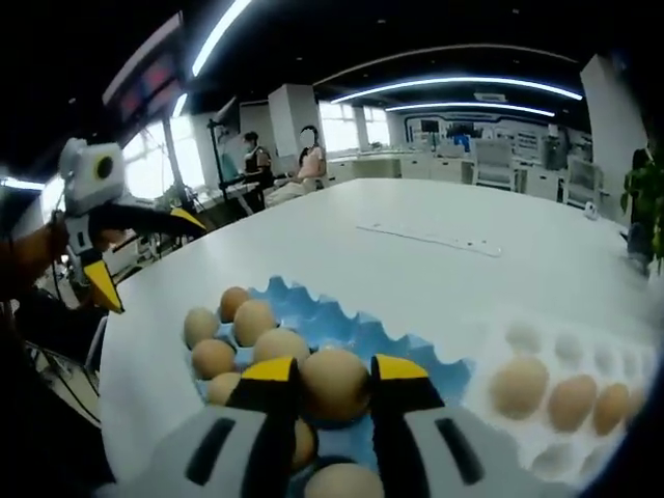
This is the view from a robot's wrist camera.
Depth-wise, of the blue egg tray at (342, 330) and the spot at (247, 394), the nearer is the spot at (247, 394).
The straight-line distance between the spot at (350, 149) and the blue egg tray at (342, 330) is 609.1 centimeters.
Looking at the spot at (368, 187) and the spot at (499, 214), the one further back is the spot at (368, 187).
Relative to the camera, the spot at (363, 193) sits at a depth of 75.6 centimeters.
